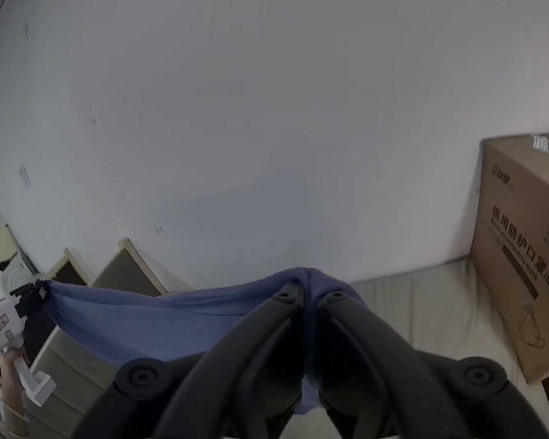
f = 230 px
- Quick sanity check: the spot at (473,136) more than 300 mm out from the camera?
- yes
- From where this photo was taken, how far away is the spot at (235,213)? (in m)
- 0.825 m
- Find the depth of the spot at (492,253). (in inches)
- 21.9 in
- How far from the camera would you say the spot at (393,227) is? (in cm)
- 73.9 cm
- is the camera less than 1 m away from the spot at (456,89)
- yes
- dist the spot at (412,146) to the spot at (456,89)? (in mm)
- 224 mm
